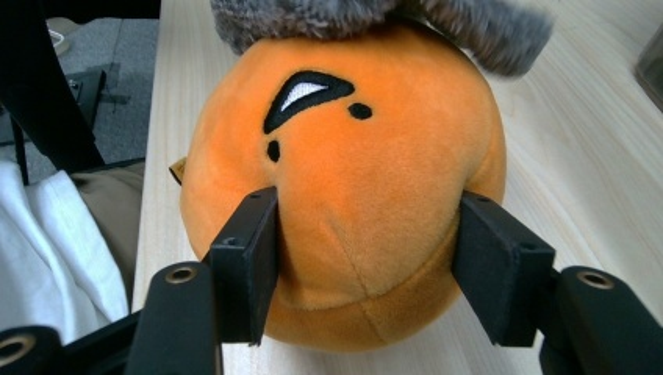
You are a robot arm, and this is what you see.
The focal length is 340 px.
The depth of point (279, 203) is 85 mm.
The distance between the lens and the orange plush seen at (351, 157) is 80 mm.
Going straight from point (88, 328) to the orange plush seen at (351, 157) covers 242 mm.
The segment joining point (89, 210) and point (279, 203) has a length of 259 mm.
Checking point (43, 139) against point (498, 296), the one with less depth is point (498, 296).
The estimated depth of point (17, 216) from the camera is 246 mm.
The z-distance from the camera to point (88, 328) is 224 mm.
The distance from the camera to point (299, 149) is 83 mm.
